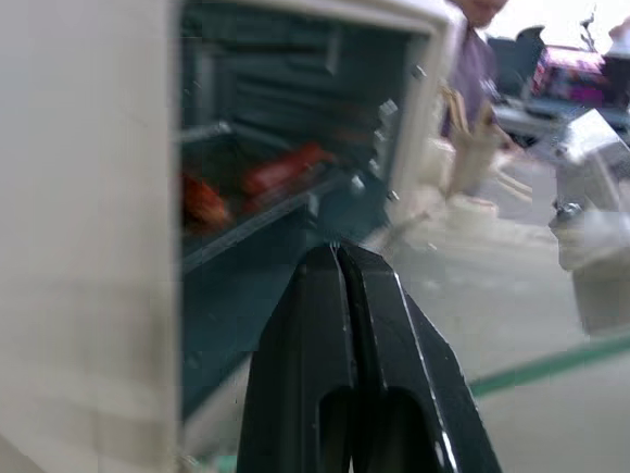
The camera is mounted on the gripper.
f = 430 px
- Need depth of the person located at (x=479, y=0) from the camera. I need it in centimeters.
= 90.5
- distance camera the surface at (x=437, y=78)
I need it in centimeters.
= 35.6
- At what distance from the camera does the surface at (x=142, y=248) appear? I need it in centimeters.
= 11.0
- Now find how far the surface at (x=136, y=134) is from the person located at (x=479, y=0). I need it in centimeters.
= 101.6
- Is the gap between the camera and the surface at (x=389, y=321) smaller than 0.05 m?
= no
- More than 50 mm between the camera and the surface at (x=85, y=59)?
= yes
